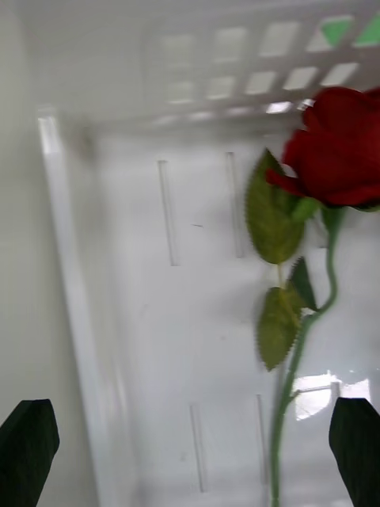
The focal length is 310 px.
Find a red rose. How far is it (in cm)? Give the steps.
Location: (340, 146)
Endpoints: (323, 89), (323, 203)
Apparent span = 203 − 89 = 114 px
Physical span ≈ 6.0 cm
Distance = focal length × physical span / apparent span = 310 × 6.0 / 114 = 16.3 cm
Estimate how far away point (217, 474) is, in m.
0.233
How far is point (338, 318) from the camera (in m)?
0.223
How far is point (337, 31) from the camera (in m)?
0.148
